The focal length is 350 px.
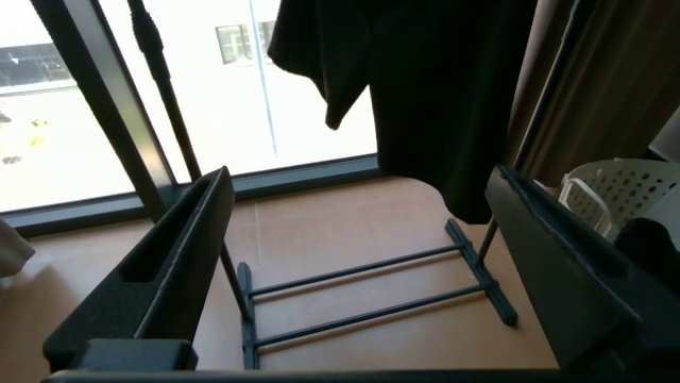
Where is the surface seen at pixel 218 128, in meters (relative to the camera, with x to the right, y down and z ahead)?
(-0.462, -0.252, 1.364)

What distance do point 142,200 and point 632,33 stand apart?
5.187 ft

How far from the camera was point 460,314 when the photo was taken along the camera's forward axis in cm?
104.1

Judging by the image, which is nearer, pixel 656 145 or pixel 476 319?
pixel 476 319

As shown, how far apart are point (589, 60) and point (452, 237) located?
2.250 ft

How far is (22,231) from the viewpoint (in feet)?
4.021

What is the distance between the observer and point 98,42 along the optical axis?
35.00 inches

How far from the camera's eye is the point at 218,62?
3.969ft

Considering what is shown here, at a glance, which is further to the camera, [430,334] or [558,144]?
[558,144]

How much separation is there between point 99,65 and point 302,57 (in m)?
0.553

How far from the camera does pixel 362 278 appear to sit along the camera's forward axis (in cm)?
113.1

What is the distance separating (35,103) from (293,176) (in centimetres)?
88.0

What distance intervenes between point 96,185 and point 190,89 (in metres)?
0.531

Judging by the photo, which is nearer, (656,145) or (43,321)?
(43,321)

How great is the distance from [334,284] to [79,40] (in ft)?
3.068

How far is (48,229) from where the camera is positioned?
1.250 m

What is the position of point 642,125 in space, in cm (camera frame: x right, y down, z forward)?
(122.6, -26.9, 137.4)

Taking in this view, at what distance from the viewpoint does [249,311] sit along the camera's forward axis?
103.3 cm

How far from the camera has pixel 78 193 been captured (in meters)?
1.314

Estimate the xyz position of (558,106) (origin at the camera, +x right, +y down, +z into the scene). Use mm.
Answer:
(736, -282, 1138)

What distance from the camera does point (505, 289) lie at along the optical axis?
109.9 centimetres
